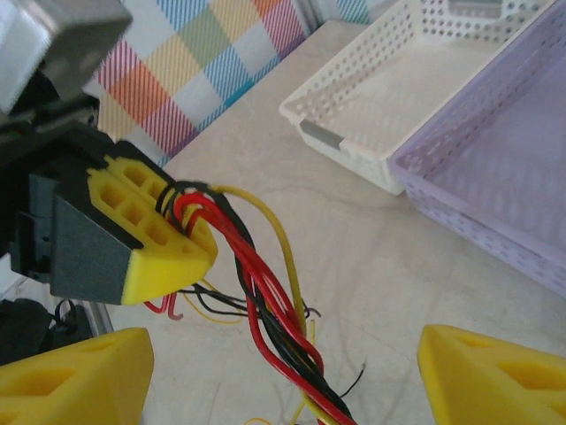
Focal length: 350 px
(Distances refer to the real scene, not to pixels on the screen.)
direct distance the spot at pixel (x=383, y=237)–the spot at pixel (x=521, y=379) - 340 millimeters.
direct distance the spot at pixel (x=199, y=220)–the spot at pixel (x=520, y=139) - 401 millimeters.
direct distance the spot at pixel (x=176, y=115)–the spot at pixel (x=559, y=314) - 706 millimeters.
sensor-to-spot at pixel (x=179, y=203) distance - 138 millimeters.
